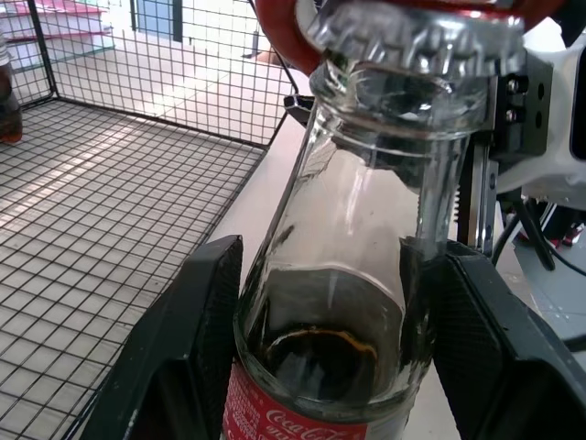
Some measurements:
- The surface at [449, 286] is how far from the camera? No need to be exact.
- 8 cm
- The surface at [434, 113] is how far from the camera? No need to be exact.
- 7 cm
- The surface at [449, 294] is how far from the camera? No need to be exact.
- 8 cm
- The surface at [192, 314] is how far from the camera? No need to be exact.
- 6 cm
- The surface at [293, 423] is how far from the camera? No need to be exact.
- 8 cm
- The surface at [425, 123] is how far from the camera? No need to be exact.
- 7 cm
